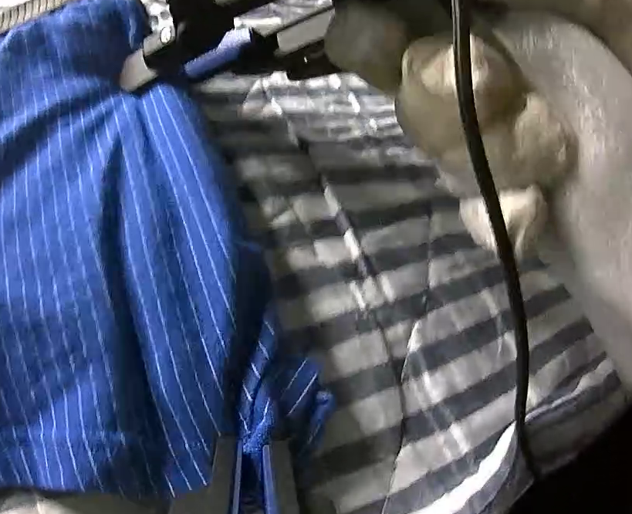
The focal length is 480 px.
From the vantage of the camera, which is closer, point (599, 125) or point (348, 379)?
point (599, 125)

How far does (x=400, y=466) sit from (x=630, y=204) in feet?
0.353

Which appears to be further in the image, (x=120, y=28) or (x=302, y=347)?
(x=120, y=28)

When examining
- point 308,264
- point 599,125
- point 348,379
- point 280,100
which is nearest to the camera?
point 599,125

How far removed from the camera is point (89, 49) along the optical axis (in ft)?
0.608

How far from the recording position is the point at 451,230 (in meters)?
0.221

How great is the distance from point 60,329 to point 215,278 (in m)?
0.047

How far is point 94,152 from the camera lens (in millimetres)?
156

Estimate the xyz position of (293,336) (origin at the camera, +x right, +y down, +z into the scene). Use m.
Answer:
(-0.008, 0.027, 0.162)

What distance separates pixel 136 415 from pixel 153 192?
0.237ft

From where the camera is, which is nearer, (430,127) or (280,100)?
(430,127)

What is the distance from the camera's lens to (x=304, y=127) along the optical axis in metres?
0.226

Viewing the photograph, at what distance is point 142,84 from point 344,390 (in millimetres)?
141

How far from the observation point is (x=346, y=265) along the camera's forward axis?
0.187 meters

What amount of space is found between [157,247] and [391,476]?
4.12 inches

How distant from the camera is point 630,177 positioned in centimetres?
10.4

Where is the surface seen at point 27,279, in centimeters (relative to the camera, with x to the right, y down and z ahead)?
(-8.5, 0.4, 12.3)

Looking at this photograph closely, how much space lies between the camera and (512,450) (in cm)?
15.8

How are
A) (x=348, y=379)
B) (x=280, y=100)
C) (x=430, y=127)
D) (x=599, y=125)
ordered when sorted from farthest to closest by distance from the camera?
(x=280, y=100) → (x=348, y=379) → (x=430, y=127) → (x=599, y=125)

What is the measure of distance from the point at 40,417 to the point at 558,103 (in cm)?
16.5

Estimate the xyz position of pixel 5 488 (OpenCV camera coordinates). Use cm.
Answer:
(-8.6, 6.3, 10.0)

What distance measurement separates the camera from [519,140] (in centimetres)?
11.3

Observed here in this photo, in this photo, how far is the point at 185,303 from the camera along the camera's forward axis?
13.4cm
